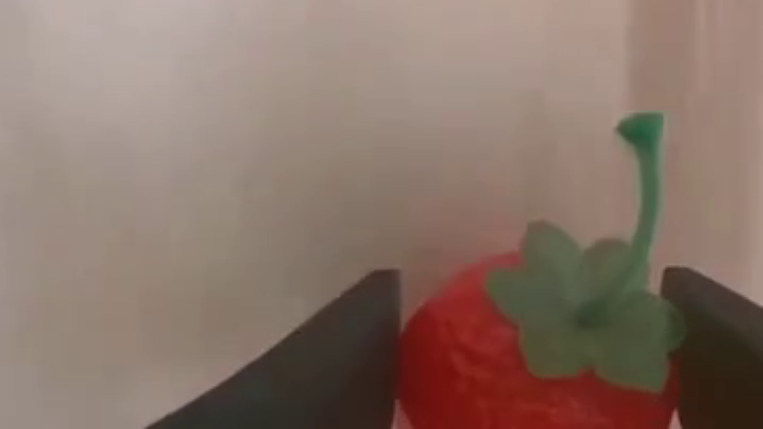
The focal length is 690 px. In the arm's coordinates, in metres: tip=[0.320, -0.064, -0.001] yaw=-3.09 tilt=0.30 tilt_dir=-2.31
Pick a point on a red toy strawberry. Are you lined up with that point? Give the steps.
Red toy strawberry: at (534, 391)
Going straight down, the gripper lands at: (537, 291)
Offset right in the image: about -0.006 m
Offset up in the image: about -0.007 m
Image right, in the arm's axes = (cos(yaw), sin(yaw)) = (cos(-3.09), sin(-3.09)) = (-0.999, -0.052)
Image up, in the arm's axes = (-sin(yaw), cos(yaw)) = (0.052, -0.999)
Move = offset right * image right + offset up * image up = -0.006 * (-0.999, -0.052) + (-0.007) * (0.052, -0.999) = (0.006, 0.007) m
Goal = tip + move = (0.320, -0.064) + (0.006, 0.007) = (0.326, -0.057) m
Distance to move = sqrt(0.006^2 + 0.007^2) = 0.009 m
Lined up (within 0.02 m)? 0.009 < 0.02, so yes
